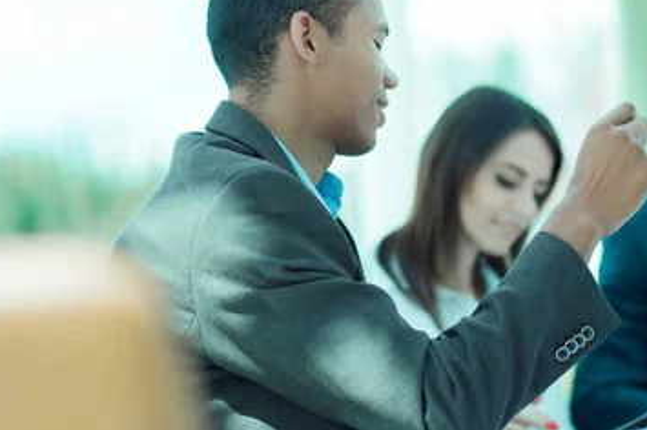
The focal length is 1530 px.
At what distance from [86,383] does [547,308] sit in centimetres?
88

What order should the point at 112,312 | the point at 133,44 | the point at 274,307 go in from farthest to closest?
the point at 133,44 > the point at 274,307 > the point at 112,312

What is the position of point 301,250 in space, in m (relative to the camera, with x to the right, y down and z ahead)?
(-0.02, 0.04, 1.53)

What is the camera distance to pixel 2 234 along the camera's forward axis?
5135 millimetres

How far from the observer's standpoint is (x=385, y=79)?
187 centimetres

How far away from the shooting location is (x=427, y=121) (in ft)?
17.0

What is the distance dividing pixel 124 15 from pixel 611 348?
2.85m

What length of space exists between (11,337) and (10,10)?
14.2 feet

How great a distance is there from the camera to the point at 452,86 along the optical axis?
17.0ft

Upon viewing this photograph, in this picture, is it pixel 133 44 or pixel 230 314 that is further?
pixel 133 44

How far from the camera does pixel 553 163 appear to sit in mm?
3200

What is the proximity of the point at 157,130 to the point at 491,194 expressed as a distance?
2.12m

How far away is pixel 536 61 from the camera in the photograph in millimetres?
5319

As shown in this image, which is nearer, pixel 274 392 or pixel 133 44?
pixel 274 392

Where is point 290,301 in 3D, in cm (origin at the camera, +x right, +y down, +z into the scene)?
(-3, 8, 149)

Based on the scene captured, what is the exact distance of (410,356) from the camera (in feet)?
4.79

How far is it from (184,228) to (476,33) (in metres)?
3.75

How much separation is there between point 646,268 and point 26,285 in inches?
79.5

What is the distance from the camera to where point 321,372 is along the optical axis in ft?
4.84

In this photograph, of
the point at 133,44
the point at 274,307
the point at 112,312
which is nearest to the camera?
the point at 112,312

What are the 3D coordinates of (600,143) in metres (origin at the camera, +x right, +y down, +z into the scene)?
(0.29, -0.08, 1.60)

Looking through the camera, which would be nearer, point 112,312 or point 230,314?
point 112,312

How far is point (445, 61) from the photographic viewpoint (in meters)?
5.17
